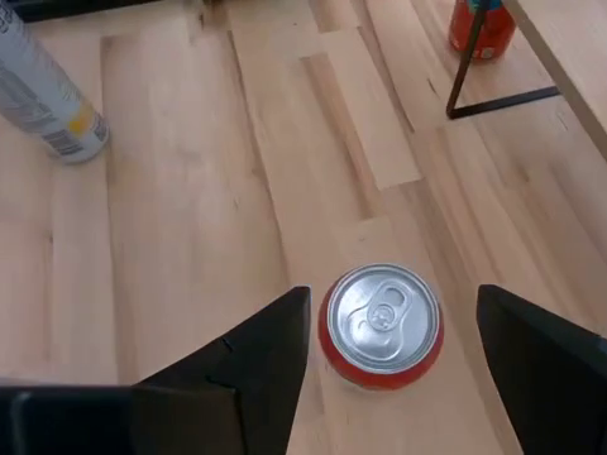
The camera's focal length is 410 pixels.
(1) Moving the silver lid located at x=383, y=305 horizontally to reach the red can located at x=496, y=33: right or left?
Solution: right
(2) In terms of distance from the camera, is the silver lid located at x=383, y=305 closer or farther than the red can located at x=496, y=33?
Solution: closer
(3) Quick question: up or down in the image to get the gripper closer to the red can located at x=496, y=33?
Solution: up
